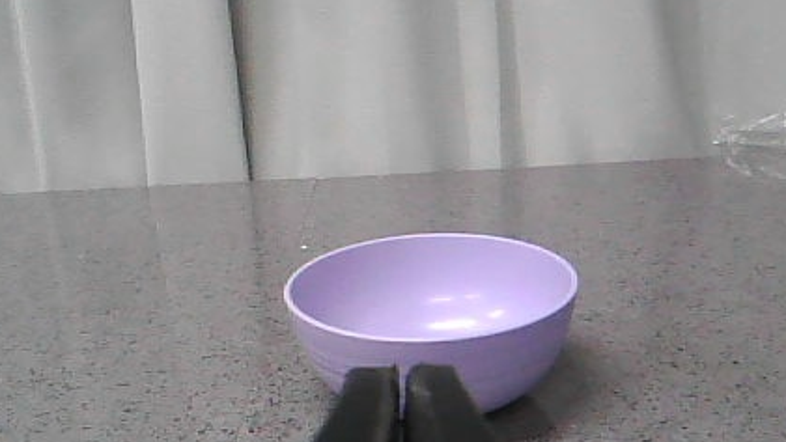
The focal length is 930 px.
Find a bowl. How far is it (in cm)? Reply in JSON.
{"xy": [477, 303], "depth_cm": 47.0}
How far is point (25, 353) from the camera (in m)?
0.515
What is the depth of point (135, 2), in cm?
81.5
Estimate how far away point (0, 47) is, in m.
0.844
